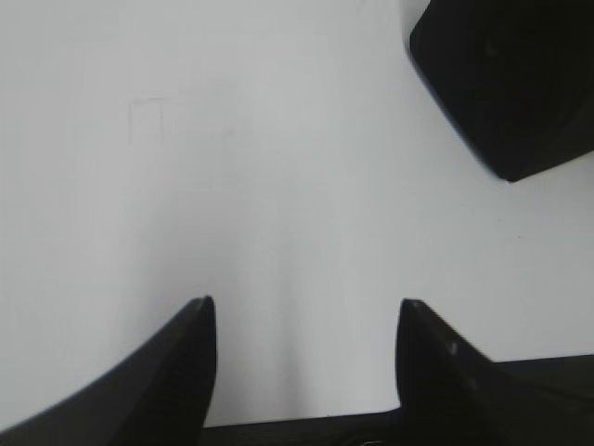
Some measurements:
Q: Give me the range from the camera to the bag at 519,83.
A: roughly 281 mm
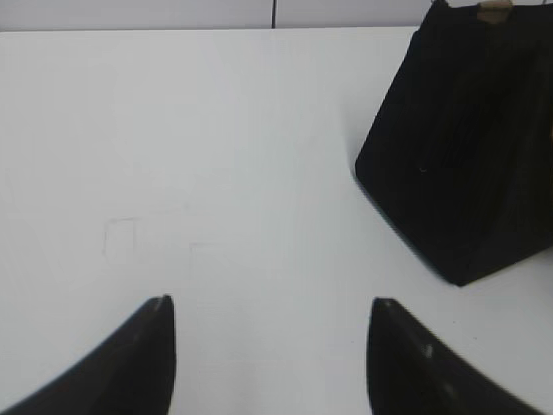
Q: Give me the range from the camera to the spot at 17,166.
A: roughly 465 mm
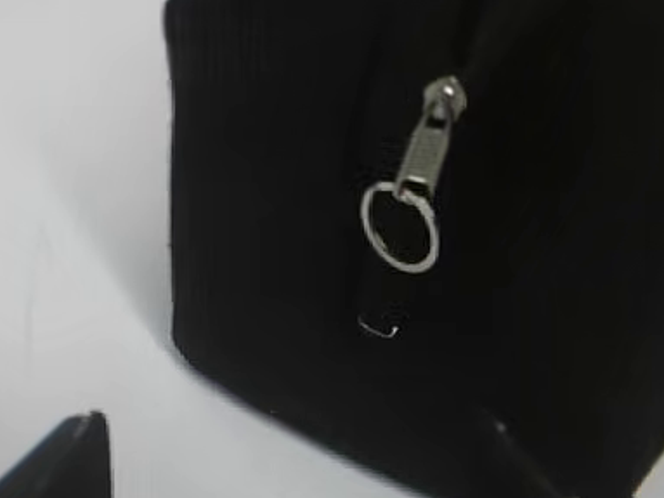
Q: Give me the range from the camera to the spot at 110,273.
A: roughly 297 mm
